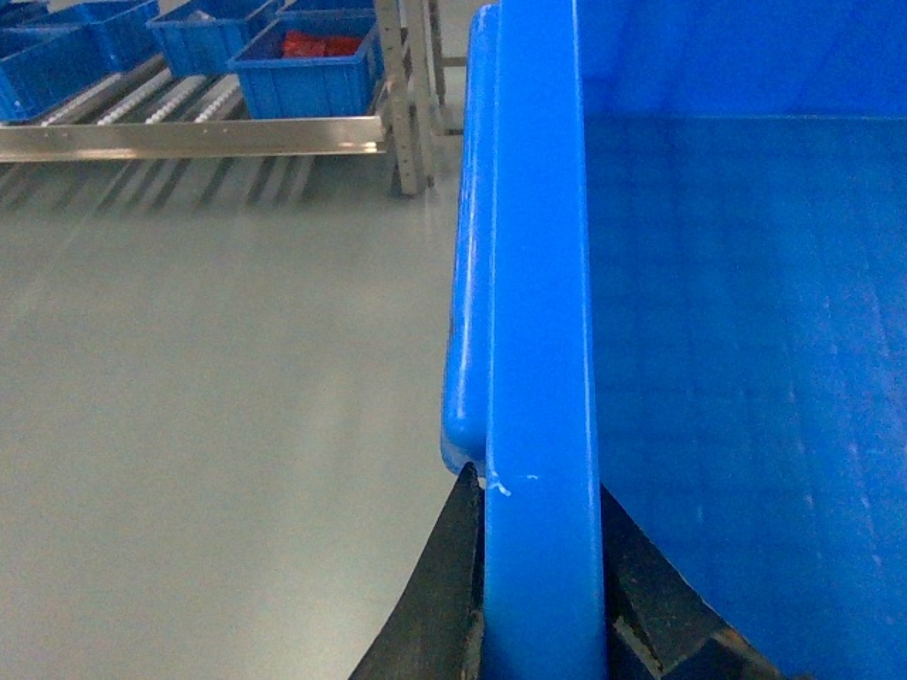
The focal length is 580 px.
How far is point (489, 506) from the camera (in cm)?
7.3
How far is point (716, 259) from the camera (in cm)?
26.8
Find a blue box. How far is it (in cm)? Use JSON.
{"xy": [118, 21], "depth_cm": 192.0}
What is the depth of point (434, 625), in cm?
6.6
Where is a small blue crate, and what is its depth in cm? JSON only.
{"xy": [322, 85], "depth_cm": 148.7}
